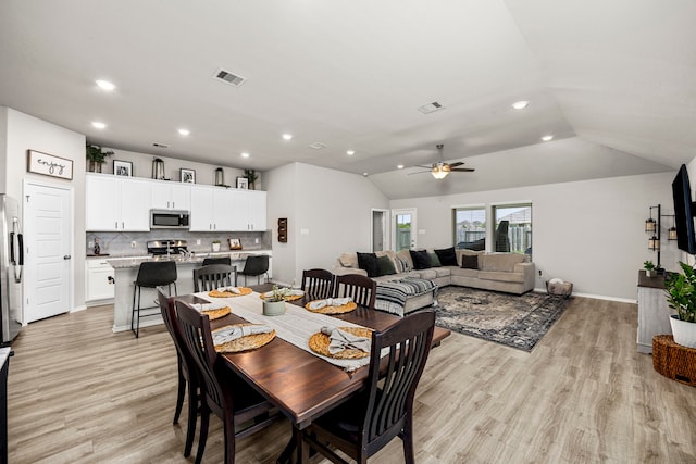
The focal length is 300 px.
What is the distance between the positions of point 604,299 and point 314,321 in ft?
20.9

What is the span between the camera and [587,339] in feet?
12.0

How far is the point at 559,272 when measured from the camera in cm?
629

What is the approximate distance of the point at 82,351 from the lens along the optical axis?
3.27 meters

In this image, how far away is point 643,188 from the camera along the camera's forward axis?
539 cm

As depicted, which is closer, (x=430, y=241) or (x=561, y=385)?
(x=561, y=385)

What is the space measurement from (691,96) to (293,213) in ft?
19.0

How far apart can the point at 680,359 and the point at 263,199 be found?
23.6ft

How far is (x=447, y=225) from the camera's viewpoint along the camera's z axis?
26.4 feet

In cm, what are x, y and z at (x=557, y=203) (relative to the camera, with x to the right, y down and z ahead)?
(446, -60, 633)

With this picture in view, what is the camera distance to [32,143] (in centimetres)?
414

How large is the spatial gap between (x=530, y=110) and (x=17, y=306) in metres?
6.81

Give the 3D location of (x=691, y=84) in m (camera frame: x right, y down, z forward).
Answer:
(2.34, -1.01, 2.02)

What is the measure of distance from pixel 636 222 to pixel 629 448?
17.3 feet

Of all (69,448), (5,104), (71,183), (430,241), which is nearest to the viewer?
(69,448)

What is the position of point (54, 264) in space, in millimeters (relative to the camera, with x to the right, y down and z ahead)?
(-4417, 492, 4480)

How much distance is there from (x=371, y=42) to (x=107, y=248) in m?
5.99

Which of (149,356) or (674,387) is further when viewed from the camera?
(149,356)

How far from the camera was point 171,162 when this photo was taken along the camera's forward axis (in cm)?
635

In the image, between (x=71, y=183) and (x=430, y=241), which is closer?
(x=71, y=183)

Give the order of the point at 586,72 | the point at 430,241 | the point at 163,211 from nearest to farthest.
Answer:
the point at 586,72
the point at 163,211
the point at 430,241

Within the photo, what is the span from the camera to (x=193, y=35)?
2.36m

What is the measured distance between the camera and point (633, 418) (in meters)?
2.13
